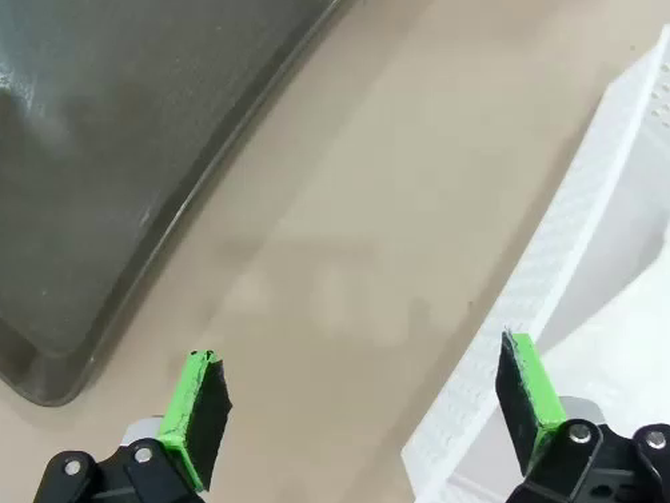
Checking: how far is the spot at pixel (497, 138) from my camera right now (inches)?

The camera is 10.4 in from the spot at pixel (497, 138).

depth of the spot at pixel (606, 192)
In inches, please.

7.5 in or so.

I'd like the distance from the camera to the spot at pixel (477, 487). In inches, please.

Roughly 9.7 in from the viewpoint.

